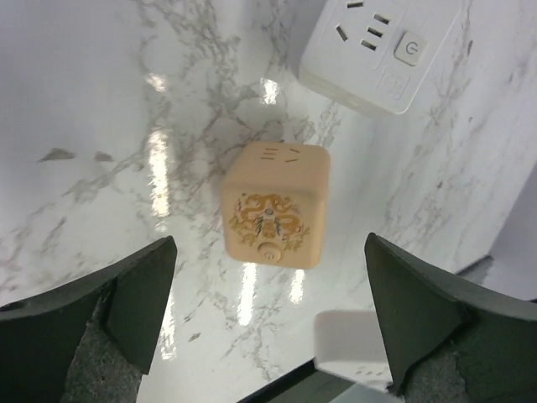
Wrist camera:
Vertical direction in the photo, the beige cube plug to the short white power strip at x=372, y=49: up.
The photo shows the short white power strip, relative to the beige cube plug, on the right.
